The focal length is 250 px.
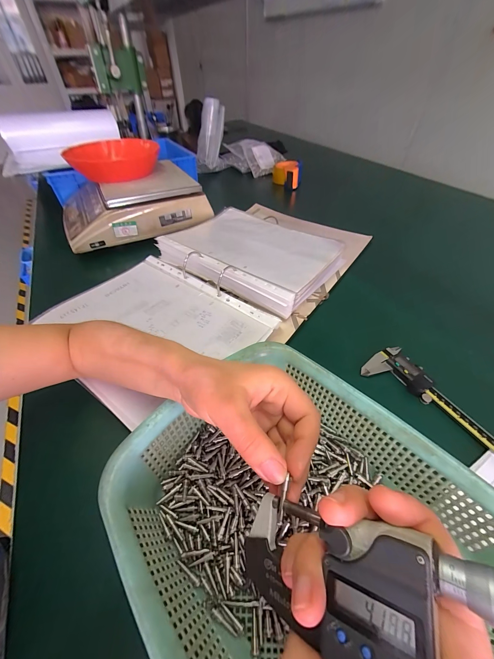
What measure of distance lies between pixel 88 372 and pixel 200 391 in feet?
0.592

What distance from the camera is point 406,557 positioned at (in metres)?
0.099

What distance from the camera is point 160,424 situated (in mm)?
233

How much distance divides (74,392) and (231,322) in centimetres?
22.6

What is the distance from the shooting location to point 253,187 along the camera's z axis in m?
0.934

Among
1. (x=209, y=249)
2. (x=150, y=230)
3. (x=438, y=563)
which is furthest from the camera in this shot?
(x=150, y=230)

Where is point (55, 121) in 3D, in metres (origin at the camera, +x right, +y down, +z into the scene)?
(-0.489, -0.532, 0.649)

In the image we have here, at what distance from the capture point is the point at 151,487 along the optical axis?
240 millimetres

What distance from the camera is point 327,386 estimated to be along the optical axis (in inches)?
10.32

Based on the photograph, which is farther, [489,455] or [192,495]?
[489,455]

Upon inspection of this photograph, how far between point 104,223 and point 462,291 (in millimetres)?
986

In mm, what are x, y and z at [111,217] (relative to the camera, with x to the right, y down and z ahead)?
(-270, -222, 504)

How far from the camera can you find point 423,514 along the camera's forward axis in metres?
0.113

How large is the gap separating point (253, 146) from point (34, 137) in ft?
2.097

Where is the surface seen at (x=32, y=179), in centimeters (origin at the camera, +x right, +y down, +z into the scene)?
(-121.8, -85.3, 144.3)

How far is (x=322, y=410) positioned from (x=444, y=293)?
783 mm

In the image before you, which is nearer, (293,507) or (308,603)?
(308,603)

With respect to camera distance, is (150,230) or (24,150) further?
(24,150)

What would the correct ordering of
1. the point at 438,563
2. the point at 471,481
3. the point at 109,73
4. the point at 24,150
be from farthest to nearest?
the point at 109,73, the point at 24,150, the point at 471,481, the point at 438,563

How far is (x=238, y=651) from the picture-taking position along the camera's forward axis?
0.602ft

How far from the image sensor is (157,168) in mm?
625

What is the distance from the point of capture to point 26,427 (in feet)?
0.954

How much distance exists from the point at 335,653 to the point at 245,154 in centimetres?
110.8
